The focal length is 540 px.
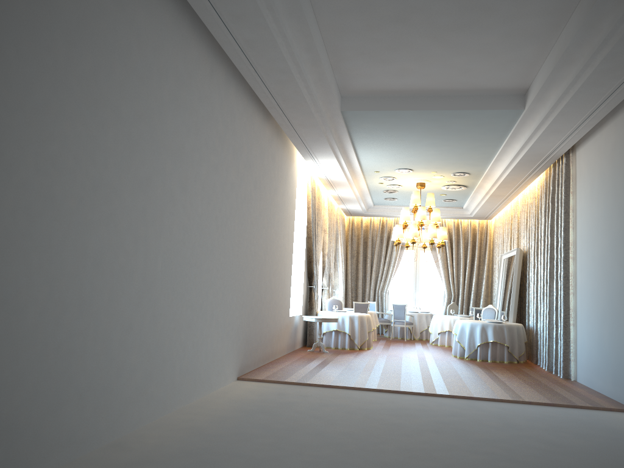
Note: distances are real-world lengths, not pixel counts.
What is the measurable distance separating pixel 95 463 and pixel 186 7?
14.7 feet

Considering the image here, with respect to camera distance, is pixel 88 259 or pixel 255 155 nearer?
pixel 88 259

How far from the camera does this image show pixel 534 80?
25.9ft

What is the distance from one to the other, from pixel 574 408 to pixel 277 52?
5.92m

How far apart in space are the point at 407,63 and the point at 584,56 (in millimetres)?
2261

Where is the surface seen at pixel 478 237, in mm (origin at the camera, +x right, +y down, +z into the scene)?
(5659, 135, 18416)

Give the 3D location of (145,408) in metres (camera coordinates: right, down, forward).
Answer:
(-1.58, 1.66, 5.15)

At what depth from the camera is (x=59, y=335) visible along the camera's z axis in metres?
3.82

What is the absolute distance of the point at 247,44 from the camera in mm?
6131

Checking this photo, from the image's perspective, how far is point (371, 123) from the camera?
31.3 feet

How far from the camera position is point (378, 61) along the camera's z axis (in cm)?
756

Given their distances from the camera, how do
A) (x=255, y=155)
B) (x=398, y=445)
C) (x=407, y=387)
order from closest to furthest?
(x=398, y=445) < (x=407, y=387) < (x=255, y=155)

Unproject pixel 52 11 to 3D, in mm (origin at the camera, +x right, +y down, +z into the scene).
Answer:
(-1748, -1494, 3635)

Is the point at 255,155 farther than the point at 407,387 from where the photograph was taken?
Yes

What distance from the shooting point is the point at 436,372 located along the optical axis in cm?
960

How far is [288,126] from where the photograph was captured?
9.09 m

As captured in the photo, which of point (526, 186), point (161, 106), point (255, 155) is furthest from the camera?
point (526, 186)

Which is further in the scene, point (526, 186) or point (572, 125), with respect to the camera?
point (526, 186)

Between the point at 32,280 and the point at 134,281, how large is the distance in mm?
1360

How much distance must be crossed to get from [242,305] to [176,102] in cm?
349

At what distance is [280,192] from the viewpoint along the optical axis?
1019 cm

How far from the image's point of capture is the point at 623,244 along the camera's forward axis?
7.56 meters

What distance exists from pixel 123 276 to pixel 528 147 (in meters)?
7.71
